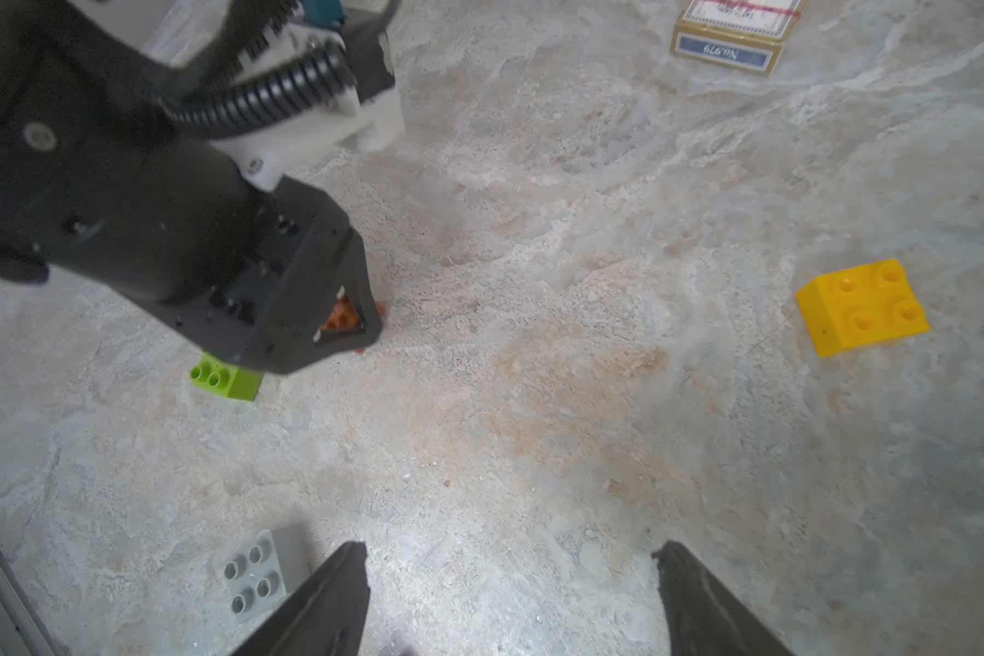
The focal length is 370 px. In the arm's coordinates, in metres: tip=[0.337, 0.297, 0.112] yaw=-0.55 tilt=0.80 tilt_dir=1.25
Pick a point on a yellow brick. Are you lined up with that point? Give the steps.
Yellow brick: at (862, 307)
Spot straight below the gripper: (555, 518)
Offset right in the picture: about 0.138 m
Offset up in the picture: about 0.086 m
Picture right, in the arm's axes = (cos(yaw), sin(yaw)) = (cos(-0.55), sin(-0.55)) = (0.853, -0.523)
Picture up, in the arm's axes = (-sin(yaw), cos(yaw)) = (0.523, 0.853)
Move = offset right * picture right + offset up * picture up = 0.138 * (0.853, -0.523) + 0.086 * (0.523, 0.853) = (0.163, 0.001) m
Target = tip + move = (0.337, 0.297) + (0.163, 0.001) = (0.500, 0.298) m
Distance to move = sqrt(0.163^2 + 0.001^2) = 0.163 m
Lined up (within 0.02 m)? 0.163 >= 0.02, so no
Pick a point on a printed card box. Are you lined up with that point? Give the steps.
Printed card box: at (733, 34)
Spot straight below the gripper: (555, 518)
Offset right in the picture: about 0.110 m
Offset up in the picture: about 0.238 m
Picture right, in the arm's axes = (cos(yaw), sin(yaw)) = (cos(-0.55), sin(-0.55)) = (0.853, -0.523)
Picture up, in the arm's axes = (-sin(yaw), cos(yaw)) = (0.523, 0.853)
Move = offset right * picture right + offset up * picture up = 0.110 * (0.853, -0.523) + 0.238 * (0.523, 0.853) = (0.218, 0.145) m
Target = tip + move = (0.337, 0.297) + (0.218, 0.145) = (0.555, 0.442) m
Distance to move = sqrt(0.218^2 + 0.145^2) = 0.262 m
Lined up (within 0.02 m)? 0.262 >= 0.02, so no
